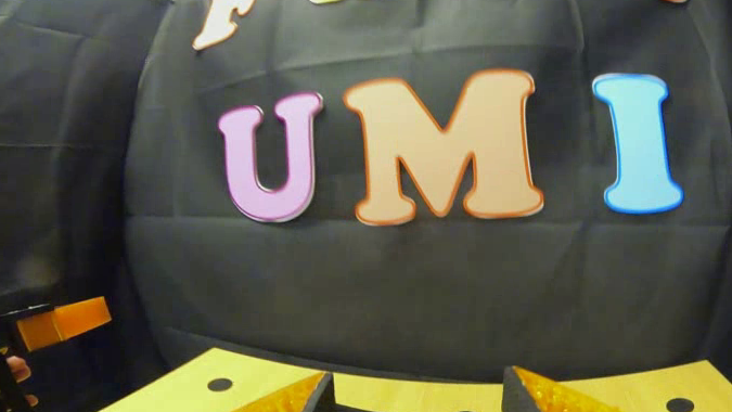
am i right that the black cloth wall near x=425, y=294 is further from camera than the spot at pixel x=255, y=130
A) Yes
B) No
B) No

Which object has the greater depth, the table near x=198, y=386 or the spot at pixel x=254, y=343?
A) the table near x=198, y=386
B) the spot at pixel x=254, y=343
B) the spot at pixel x=254, y=343

Is the gap between the camera and the spot at pixel x=591, y=3 smaller than 100 cm?
A) No
B) Yes
B) Yes

What depth does the camera see the spot at pixel x=445, y=285 at?
A) 31.4 cm
B) 67.0 cm
C) 14.7 cm
B) 67.0 cm

Which is further off, the spot at pixel x=382, y=261 or the spot at pixel x=102, y=274?
A) the spot at pixel x=382, y=261
B) the spot at pixel x=102, y=274
B) the spot at pixel x=102, y=274

What is the true 3D distance from the spot at pixel x=591, y=3 to the spot at pixel x=445, y=285?
A) 31.3 cm
B) 82.1 cm
C) 50.7 cm
B) 82.1 cm

I want to know how far the spot at pixel x=682, y=342 is from the camera.
A) 47.7 cm
B) 98.9 cm
C) 205.0 cm
A) 47.7 cm

What distance is there between the spot at pixel x=102, y=274 and the black cloth wall near x=425, y=294?
A) 99.5 cm
B) 155.8 cm
C) 244.0 cm
A) 99.5 cm

